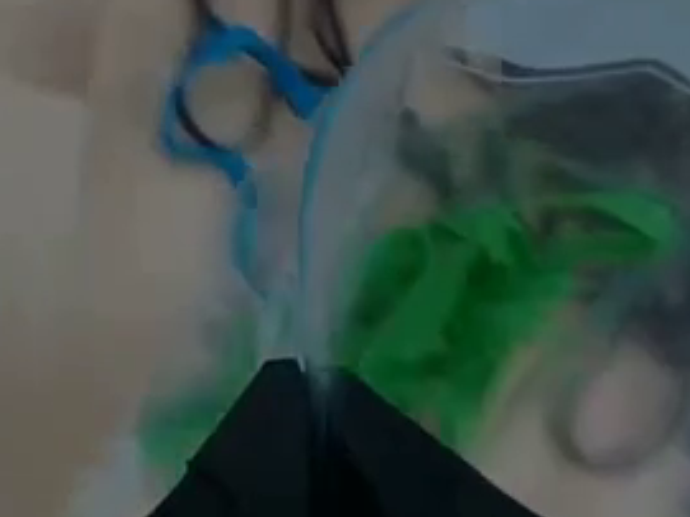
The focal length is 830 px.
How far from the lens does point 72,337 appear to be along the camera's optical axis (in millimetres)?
171

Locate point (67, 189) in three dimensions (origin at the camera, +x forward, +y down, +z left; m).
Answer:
(0.173, -0.015, 0.060)

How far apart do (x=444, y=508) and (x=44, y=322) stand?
123 mm

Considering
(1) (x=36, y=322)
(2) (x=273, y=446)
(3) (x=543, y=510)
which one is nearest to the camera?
(2) (x=273, y=446)

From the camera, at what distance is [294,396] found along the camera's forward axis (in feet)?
0.30

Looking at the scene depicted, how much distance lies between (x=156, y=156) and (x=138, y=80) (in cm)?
1.8

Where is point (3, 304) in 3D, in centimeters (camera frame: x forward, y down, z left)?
(16.5, 1.0, 7.1)

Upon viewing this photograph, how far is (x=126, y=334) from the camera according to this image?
0.18 m

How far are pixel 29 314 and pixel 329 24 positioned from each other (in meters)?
0.10

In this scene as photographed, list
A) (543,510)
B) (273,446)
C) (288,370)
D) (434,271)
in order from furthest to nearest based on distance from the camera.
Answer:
(543,510) > (434,271) > (288,370) > (273,446)

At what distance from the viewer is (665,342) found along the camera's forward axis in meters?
0.24

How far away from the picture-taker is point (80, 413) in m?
0.17

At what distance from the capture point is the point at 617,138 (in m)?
0.23

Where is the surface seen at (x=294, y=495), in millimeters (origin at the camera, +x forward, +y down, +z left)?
(70, 20, 4)

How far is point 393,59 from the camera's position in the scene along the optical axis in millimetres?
211

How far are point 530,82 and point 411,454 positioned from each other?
166mm

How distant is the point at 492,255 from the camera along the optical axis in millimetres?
208

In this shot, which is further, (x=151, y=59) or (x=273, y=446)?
(x=151, y=59)

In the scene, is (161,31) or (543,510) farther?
(543,510)

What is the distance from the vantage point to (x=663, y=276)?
0.24 metres

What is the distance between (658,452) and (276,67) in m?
0.15

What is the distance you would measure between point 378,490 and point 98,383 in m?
0.12
